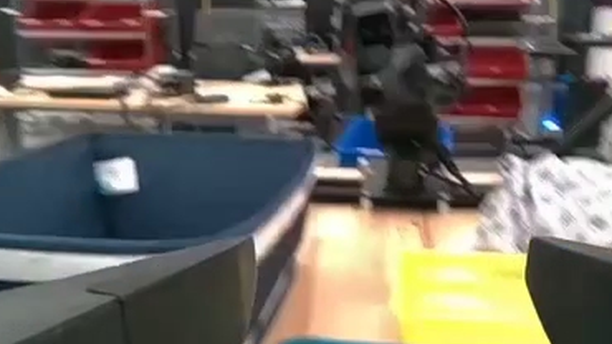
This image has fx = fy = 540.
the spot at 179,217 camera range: 59.6 centimetres.
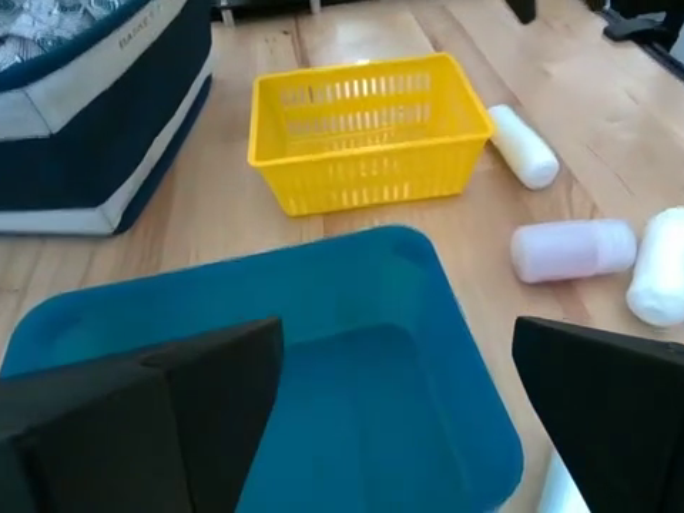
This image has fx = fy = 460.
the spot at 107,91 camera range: 28.1 centimetres.
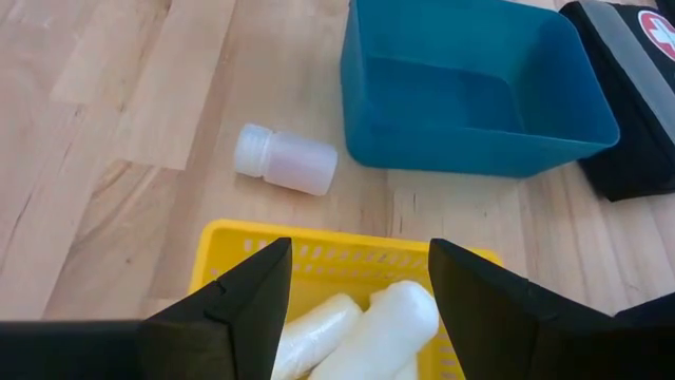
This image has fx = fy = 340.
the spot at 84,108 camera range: 21.9 centimetres.
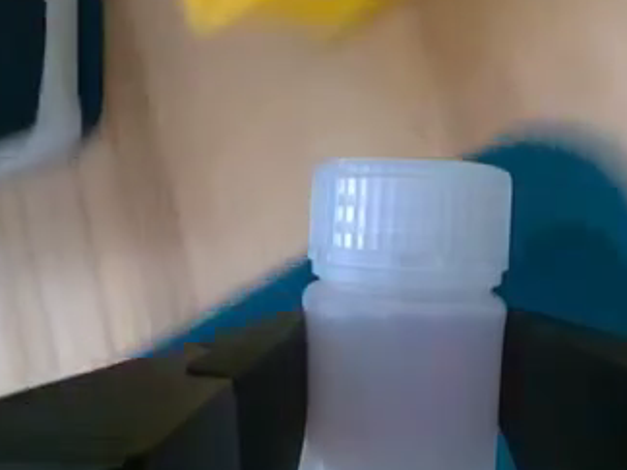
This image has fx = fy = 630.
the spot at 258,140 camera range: 23.0 centimetres.
